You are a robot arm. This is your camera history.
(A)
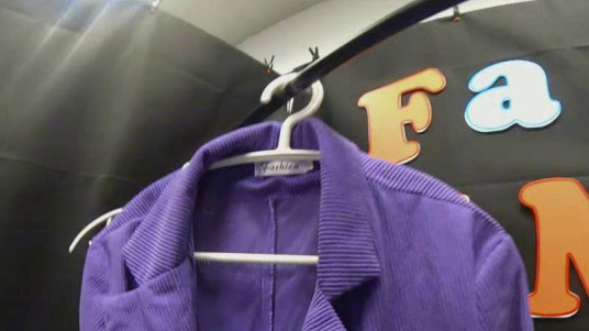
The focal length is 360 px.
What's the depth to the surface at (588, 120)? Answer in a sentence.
It's 56.3cm away.
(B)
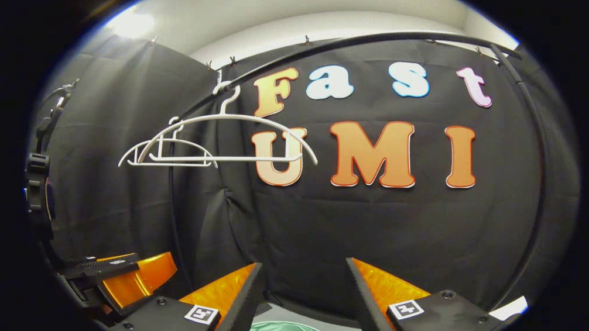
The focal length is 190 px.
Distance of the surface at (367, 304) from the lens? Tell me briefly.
Looks like 6.7cm.
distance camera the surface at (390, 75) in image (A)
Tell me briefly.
Depth: 105.0cm.
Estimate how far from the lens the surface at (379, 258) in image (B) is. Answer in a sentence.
It's roughly 73.5cm from the lens.
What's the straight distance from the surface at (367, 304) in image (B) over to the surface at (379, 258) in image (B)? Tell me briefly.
About 86.9cm.
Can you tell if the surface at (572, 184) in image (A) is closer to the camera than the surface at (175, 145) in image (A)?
Yep
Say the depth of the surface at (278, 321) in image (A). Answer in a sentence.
Its depth is about 27.0cm.
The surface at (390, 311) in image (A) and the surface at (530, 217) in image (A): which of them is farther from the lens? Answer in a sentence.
I'd go with the surface at (530, 217) in image (A).
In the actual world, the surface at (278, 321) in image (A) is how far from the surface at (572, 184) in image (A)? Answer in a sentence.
They're about 64.7cm apart.
